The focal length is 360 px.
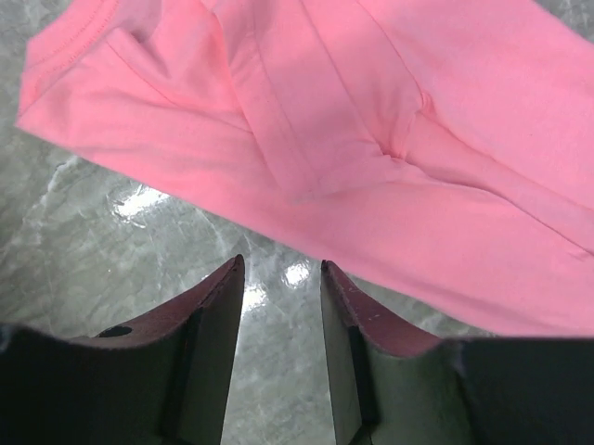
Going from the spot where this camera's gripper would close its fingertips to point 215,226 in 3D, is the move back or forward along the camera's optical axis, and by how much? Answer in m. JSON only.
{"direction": "forward", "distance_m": 0.110}

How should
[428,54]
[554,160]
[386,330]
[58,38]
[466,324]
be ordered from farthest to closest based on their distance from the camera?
[466,324]
[554,160]
[428,54]
[58,38]
[386,330]

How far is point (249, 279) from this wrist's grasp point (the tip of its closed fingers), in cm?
12.7

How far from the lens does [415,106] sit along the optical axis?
0.837 feet

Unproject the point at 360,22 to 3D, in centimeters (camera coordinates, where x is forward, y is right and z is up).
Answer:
(23.9, 4.3, 13.4)

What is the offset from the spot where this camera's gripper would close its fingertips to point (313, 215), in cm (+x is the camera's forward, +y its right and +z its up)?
(11.5, 1.9, 2.4)

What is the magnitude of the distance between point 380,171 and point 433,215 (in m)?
0.055

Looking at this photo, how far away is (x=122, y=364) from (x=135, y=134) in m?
0.216

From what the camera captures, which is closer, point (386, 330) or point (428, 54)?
point (386, 330)

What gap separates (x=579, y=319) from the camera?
312 millimetres

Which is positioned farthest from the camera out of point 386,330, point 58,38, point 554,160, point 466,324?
point 466,324

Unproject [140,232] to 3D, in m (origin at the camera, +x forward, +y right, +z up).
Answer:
(0.254, -0.109, -0.005)

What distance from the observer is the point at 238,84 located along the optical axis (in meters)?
0.239

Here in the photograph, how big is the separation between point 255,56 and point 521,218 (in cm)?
23.4

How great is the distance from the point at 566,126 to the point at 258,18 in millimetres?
238

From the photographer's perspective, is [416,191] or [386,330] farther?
[416,191]

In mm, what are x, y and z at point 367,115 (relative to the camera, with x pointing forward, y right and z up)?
(253, 50, 76)

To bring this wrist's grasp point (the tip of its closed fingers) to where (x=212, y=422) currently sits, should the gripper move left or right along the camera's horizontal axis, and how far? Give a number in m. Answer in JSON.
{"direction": "left", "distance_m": 0.017}

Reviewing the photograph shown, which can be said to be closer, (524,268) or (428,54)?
(428,54)

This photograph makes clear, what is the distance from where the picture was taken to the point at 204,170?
24.9 centimetres

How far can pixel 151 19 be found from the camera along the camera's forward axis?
0.225 metres

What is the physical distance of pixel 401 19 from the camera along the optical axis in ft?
0.791

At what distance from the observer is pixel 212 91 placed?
0.783ft

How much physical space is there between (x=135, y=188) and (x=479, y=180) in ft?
0.820

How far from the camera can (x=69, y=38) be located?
8.66 inches

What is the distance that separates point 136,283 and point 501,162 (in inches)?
11.20

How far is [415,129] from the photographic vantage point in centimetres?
25.9
